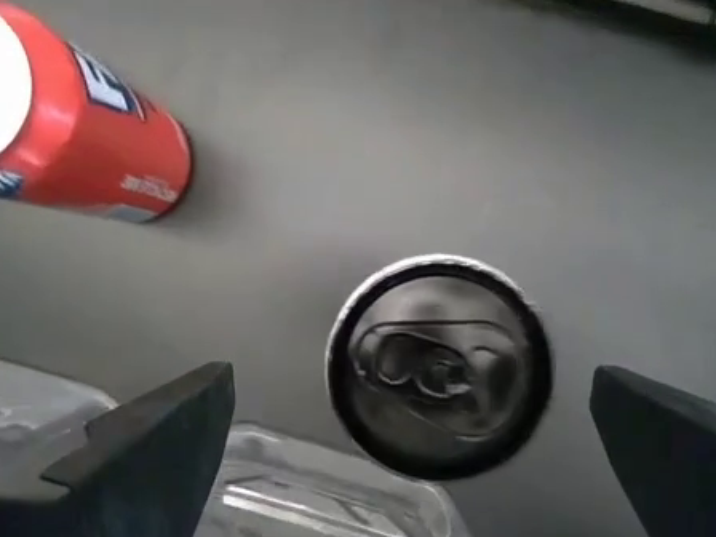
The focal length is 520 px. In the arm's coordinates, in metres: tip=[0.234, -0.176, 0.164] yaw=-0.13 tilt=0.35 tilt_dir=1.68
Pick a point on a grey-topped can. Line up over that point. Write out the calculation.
Grey-topped can: pixel (440, 366)
Spot straight below the gripper: (415, 366)
Error right in the picture: about 0.006 m
Error up in the picture: about 0.000 m
Picture right, in the arm's axes = (cos(yaw), sin(yaw)) = (cos(-0.13), sin(-0.13)) = (0.992, -0.130)
Picture up, in the arm's axes = (-sin(yaw), cos(yaw)) = (0.130, 0.992)
Move = error right * picture right + error up * picture up = 0.006 * (0.992, -0.130) + 0.000 * (0.130, 0.992) = (0.006, -0.001) m
Target = tip + move = (0.234, -0.176) + (0.006, -0.001) = (0.240, -0.177) m
Length of the move = sqrt(0.006^2 + (-0.001)^2) = 0.006 m
Lined up to begin with (within 0.02 m)? 0.006 < 0.02, so yes
